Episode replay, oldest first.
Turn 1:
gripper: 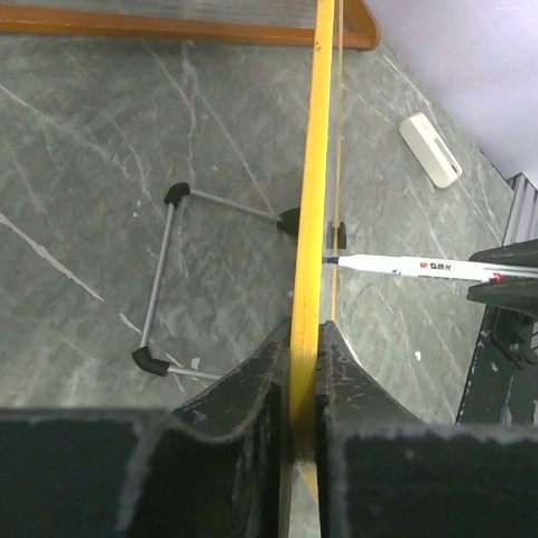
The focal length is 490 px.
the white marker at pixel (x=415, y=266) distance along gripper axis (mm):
65
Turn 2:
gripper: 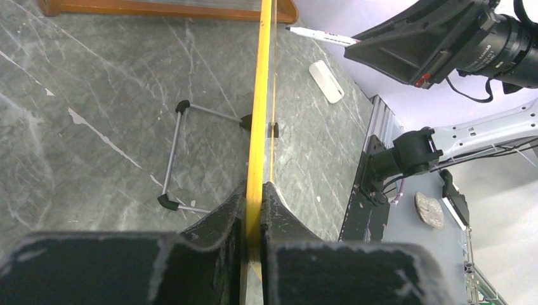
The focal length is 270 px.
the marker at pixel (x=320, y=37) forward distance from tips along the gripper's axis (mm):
211
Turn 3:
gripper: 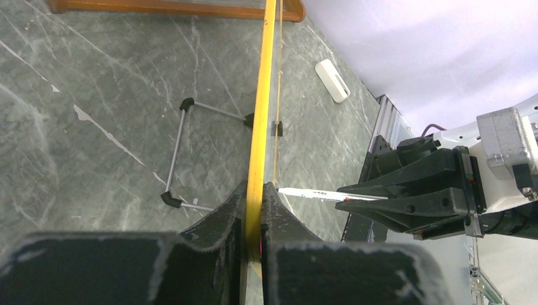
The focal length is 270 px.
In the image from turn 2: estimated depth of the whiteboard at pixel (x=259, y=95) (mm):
132
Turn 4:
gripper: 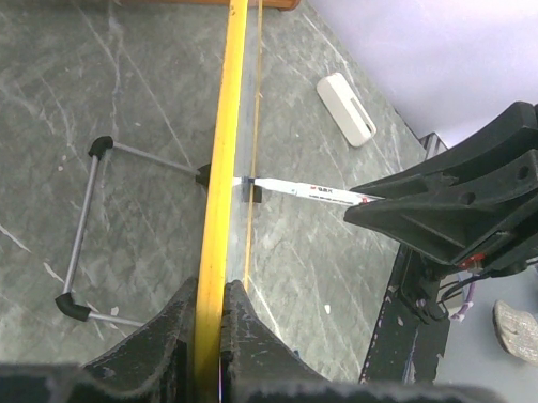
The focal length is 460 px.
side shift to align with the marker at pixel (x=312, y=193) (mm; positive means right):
58
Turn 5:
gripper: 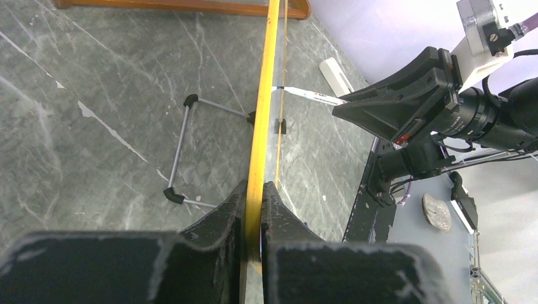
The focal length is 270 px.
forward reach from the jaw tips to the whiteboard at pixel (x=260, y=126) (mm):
8
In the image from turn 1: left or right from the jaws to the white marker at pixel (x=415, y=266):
right
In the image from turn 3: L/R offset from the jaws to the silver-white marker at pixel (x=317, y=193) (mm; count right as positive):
59
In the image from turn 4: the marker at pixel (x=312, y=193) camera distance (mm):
310
